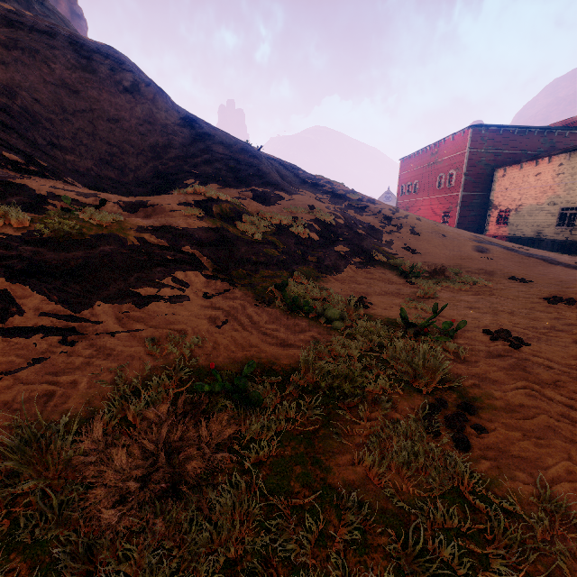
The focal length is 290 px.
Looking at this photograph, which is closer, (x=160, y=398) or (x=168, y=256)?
(x=160, y=398)

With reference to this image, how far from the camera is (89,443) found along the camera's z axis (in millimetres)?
2109

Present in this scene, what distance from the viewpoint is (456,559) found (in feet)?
5.33

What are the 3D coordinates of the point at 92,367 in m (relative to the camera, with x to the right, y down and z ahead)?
(-2.09, 0.84, 3.07)

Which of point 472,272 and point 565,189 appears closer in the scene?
point 472,272

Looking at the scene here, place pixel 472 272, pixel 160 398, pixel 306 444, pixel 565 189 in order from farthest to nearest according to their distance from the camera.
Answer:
pixel 565 189 > pixel 472 272 > pixel 160 398 > pixel 306 444

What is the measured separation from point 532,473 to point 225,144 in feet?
57.7

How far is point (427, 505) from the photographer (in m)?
1.96

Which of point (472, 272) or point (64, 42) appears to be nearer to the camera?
point (472, 272)

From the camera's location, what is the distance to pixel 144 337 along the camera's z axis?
3.71 meters

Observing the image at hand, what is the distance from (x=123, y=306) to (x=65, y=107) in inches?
450

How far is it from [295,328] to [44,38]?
1570 cm

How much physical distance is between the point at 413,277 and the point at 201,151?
12.0 m

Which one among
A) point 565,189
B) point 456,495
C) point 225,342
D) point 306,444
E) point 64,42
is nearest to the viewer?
point 456,495

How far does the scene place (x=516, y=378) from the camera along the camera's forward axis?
3.67 meters

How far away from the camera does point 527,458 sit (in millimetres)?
2434

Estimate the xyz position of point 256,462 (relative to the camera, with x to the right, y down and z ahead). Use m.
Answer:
(-0.26, 1.39, 2.30)

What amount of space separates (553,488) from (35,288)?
558 cm

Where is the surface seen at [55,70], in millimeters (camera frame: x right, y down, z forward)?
(-8899, -8313, 11016)

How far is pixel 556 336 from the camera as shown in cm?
511

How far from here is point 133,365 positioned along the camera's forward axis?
10.7 ft

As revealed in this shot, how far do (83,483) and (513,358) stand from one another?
17.2ft

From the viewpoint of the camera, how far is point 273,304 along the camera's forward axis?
18.6 feet
